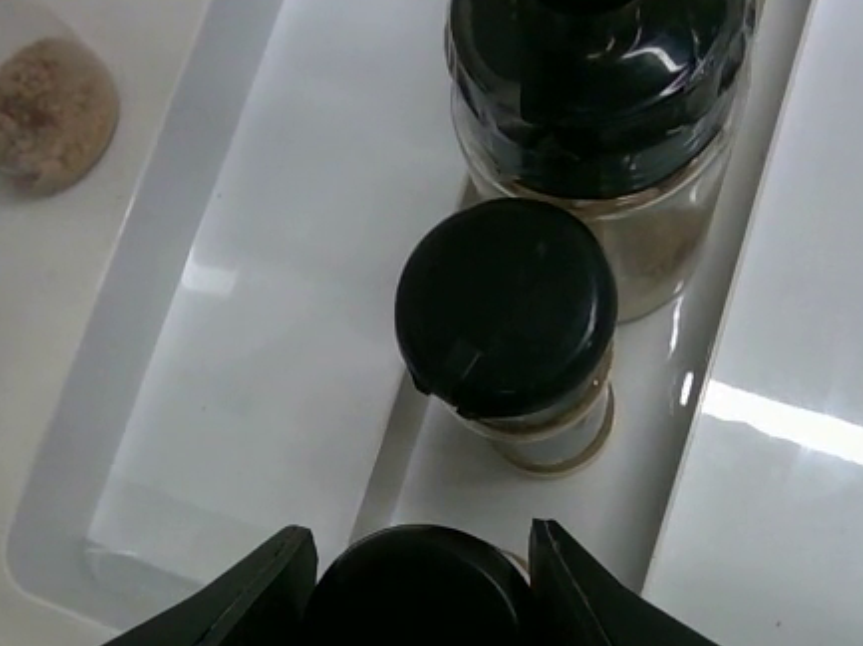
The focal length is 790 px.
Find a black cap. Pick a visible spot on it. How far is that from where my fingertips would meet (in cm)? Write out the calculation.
Where the fingertips would meet: pixel (421, 541), depth ~ 14.9 cm
Black cap: pixel (509, 292), depth ~ 14.0 cm
Forward = object depth - fingertip depth = 14.0 - 14.9 = -0.9 cm
Right of the fingertips ~ 1.6 cm
Down from the fingertips ~ -4.5 cm
Distance = sqrt(forward**2 + right**2 + down**2) = sqrt((-0.9)**2 + 1.6**2 + (-4.5)**2) = 4.9 cm
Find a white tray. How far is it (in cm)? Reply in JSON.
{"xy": [854, 507], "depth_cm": 21.9}
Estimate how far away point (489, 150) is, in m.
0.16
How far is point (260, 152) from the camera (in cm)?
28.1
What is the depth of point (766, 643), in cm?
21.7
